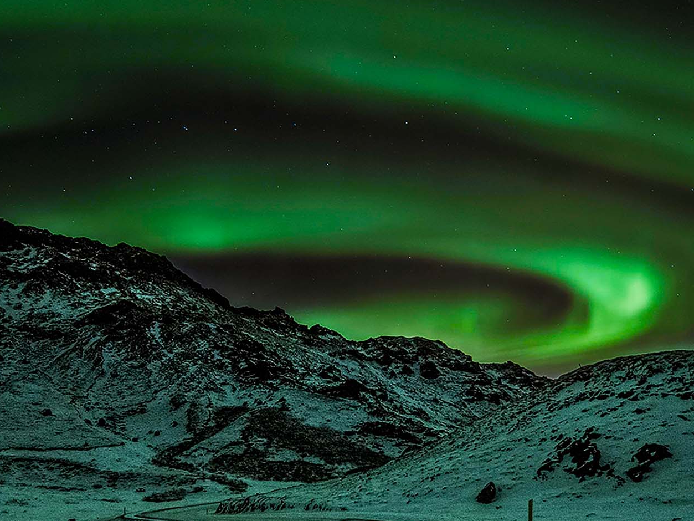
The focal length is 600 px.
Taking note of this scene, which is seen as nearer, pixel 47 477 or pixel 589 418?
pixel 589 418

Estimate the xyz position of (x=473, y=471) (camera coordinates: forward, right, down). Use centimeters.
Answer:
(3516, 746, 1280)

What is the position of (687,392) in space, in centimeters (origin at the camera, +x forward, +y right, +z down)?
(3593, 1982, 799)

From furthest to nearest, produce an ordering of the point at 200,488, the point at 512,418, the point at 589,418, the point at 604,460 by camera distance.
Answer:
the point at 200,488 → the point at 512,418 → the point at 589,418 → the point at 604,460

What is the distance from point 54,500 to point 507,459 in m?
40.8

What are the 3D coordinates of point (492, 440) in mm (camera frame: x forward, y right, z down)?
(40963, 9915, 12635)

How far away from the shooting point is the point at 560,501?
90.3 feet

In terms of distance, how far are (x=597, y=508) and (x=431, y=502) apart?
9.11 m

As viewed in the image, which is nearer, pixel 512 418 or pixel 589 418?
pixel 589 418

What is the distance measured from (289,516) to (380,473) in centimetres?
1542

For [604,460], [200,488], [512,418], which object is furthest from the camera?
[200,488]

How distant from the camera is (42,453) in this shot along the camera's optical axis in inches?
2919

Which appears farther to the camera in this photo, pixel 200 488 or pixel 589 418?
pixel 200 488

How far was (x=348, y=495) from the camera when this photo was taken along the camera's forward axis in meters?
38.0

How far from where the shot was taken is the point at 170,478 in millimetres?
68219

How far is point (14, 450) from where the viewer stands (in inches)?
2893

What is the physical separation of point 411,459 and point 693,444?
1997 centimetres

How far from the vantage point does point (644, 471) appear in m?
28.1

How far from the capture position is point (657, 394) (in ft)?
121

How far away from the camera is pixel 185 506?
1873 inches

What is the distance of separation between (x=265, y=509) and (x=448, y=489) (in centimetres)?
1198

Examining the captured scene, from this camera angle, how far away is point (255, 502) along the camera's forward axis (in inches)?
1521

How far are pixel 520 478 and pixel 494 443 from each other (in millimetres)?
8214
